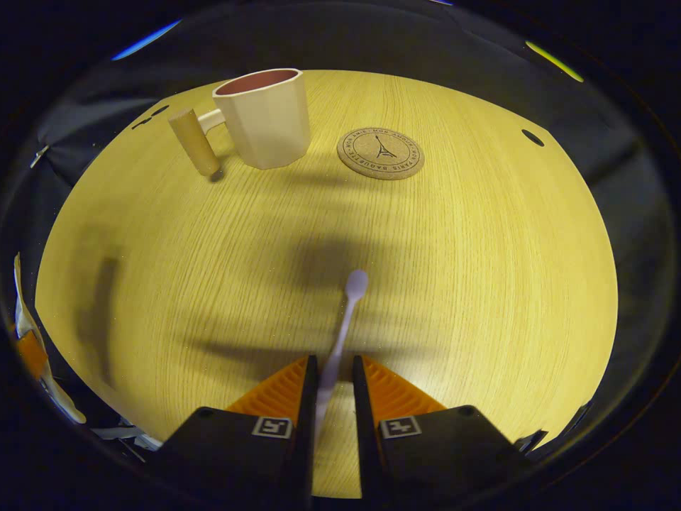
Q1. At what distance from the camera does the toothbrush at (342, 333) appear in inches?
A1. around 5.7 inches

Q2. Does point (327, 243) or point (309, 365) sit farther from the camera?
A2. point (327, 243)

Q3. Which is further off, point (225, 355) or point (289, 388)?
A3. point (225, 355)

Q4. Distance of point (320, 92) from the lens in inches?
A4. around 10.5 inches

